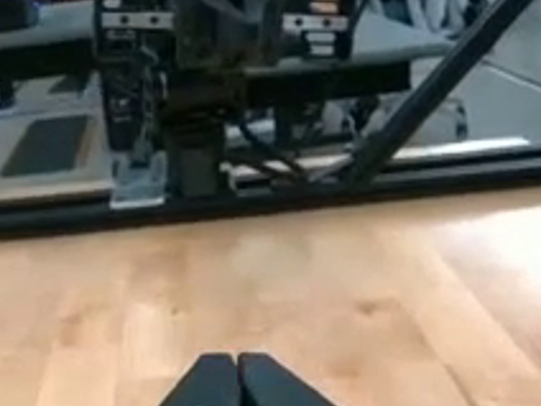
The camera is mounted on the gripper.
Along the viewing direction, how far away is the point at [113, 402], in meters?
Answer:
0.458 meters
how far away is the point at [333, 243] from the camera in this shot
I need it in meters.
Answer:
0.673 meters
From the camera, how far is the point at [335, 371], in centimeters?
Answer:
47.9 centimeters
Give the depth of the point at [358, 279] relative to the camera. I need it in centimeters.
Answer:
60.2 centimeters
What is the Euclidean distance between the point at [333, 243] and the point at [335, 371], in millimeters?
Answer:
205 millimeters
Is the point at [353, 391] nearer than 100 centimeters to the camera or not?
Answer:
Yes
